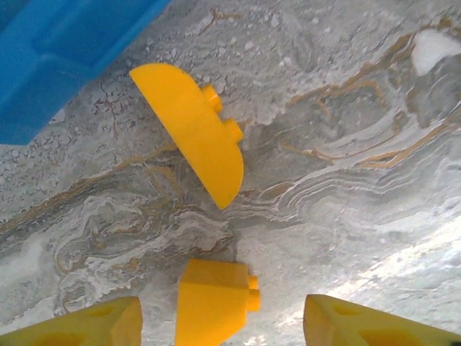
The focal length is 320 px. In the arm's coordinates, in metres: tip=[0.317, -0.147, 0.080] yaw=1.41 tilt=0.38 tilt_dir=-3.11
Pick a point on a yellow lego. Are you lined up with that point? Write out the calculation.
Yellow lego: pixel (218, 292)
Spot straight below the gripper: (229, 265)
Gap right in the image ≈ -0.003 m
Gap up in the image ≈ -0.007 m
Image right, in the arm's axes = (cos(yaw), sin(yaw)) = (cos(1.41), sin(1.41)) = (0.160, 0.987)
Image up, in the arm's axes = (-sin(yaw), cos(yaw)) = (-0.987, 0.160)
Move = gap right · image right + gap up · image up = -0.003 · (0.160, 0.987) + (-0.007) · (-0.987, 0.160) = (0.006, -0.004) m
Goal = tip + move = (0.317, -0.147) + (0.006, -0.004) = (0.323, -0.151) m
Length of the move = √(0.006² + (-0.004)²) = 0.007 m
Lined up (within 0.02 m)? 0.007 < 0.02, so yes
